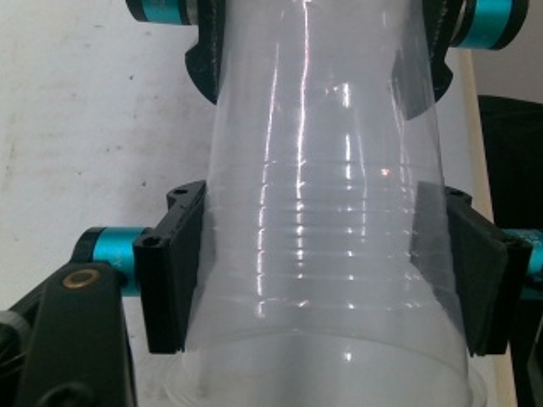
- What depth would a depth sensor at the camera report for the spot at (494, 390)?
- 0.175 metres
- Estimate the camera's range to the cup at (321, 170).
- 0.077 metres
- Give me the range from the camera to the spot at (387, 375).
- 0.073 metres
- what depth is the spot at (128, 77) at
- 0.224 metres
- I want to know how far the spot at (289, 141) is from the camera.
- 0.078 metres
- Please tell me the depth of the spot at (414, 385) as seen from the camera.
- 0.074 metres
